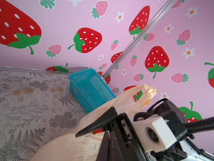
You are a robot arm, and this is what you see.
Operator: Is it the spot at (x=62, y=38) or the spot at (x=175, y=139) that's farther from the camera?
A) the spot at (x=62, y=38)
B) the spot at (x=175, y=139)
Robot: A)
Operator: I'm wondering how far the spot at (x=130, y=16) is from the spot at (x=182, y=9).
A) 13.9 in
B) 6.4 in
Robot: A)
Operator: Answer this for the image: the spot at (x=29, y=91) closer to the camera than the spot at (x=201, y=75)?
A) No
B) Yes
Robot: B)
